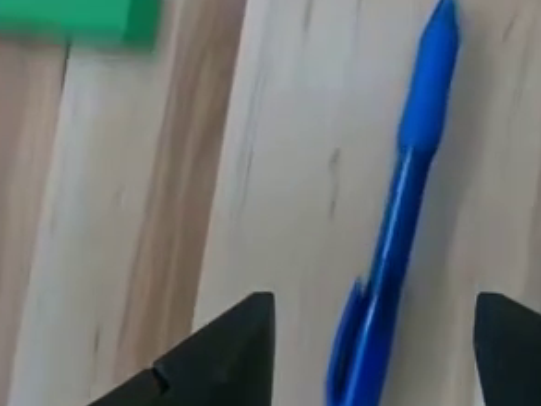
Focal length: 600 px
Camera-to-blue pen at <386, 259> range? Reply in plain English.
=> The range from the camera to the blue pen at <386, 259> is 0.155 m.
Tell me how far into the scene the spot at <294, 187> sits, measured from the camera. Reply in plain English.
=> The picture puts the spot at <294, 187> at a depth of 0.164 m.
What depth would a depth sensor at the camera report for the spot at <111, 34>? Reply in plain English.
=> The distance from the camera to the spot at <111, 34> is 0.163 m.
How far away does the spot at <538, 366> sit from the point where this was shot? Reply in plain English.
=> The spot at <538, 366> is at a depth of 0.077 m.
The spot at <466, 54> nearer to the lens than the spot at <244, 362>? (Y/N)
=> N.
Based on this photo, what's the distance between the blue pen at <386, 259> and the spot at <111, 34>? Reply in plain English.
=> Measured point to point, the blue pen at <386, 259> and the spot at <111, 34> are 0.094 m apart.
